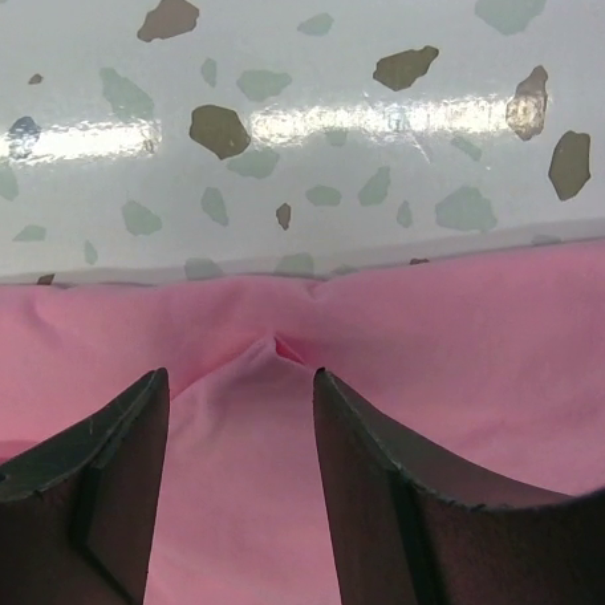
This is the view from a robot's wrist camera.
Q1. Along the approach axis only, how far from the fingertips to the pink cloth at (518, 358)?
A1. Roughly 0.7in ahead of the tips.

Q2. Which way is the pink cloth from the fingertips, left or right, and how far?
A2. 3.6in right or so.

